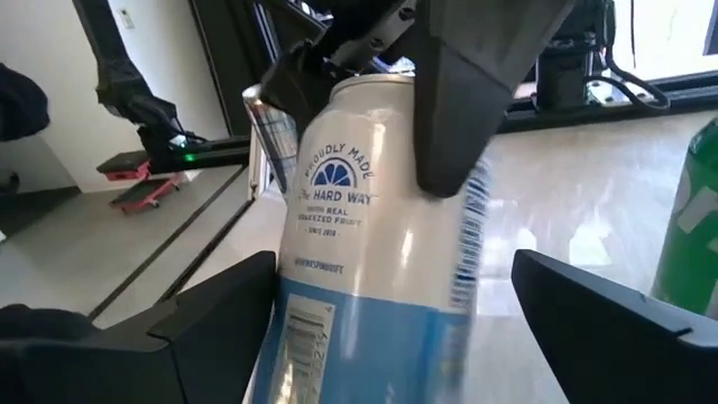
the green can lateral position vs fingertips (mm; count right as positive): 135
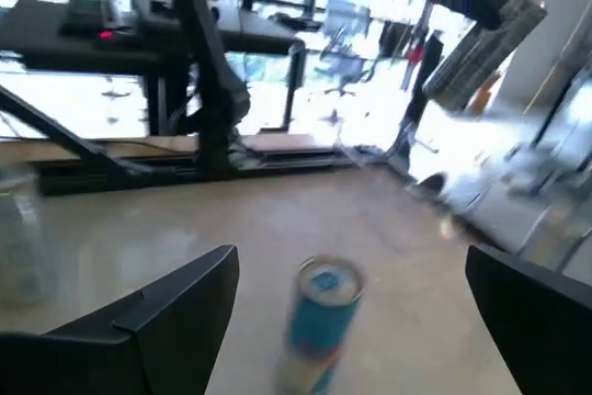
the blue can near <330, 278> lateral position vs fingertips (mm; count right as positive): -5
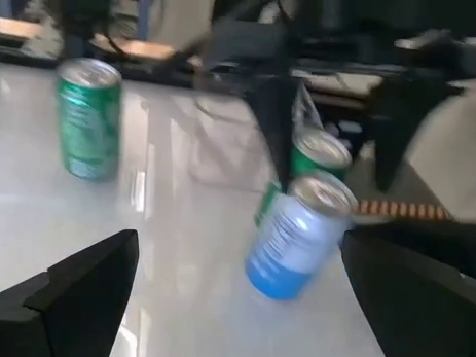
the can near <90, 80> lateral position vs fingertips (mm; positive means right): -133
